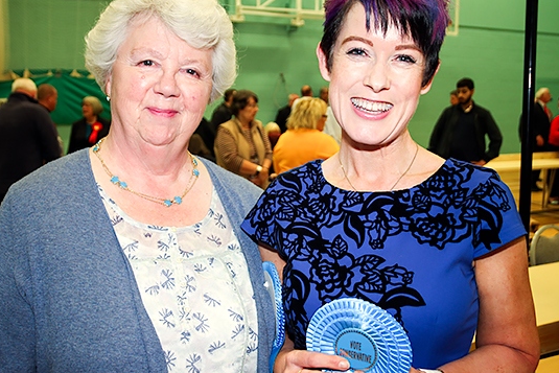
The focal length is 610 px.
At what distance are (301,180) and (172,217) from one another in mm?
328

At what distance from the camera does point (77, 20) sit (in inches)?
360

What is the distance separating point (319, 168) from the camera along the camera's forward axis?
1.53m

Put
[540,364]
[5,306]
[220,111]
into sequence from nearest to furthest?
[5,306], [540,364], [220,111]

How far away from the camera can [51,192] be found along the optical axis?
138 cm

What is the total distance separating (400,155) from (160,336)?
68 centimetres

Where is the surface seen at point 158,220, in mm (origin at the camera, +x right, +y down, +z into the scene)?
(-289, 82, 1458)

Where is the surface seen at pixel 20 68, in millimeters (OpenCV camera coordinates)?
(-3780, -1722, 8914)

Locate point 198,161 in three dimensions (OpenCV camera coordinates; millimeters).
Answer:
(-227, -70, 1705)

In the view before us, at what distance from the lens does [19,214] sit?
1.32 m

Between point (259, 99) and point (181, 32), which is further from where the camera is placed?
point (259, 99)

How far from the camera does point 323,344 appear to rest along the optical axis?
1273 millimetres

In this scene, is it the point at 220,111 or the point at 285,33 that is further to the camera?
the point at 285,33

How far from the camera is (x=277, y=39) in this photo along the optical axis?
11067 mm

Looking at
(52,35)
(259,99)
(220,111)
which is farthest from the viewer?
(259,99)

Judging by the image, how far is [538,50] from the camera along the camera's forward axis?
11.1 metres

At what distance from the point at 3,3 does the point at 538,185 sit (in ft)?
30.8

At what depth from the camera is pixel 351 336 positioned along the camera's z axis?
48.5 inches

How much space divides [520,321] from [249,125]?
463 centimetres

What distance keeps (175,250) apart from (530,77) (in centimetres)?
121

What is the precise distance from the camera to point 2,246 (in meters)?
1.30

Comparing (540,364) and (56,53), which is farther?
(56,53)

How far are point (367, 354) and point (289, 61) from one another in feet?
33.8
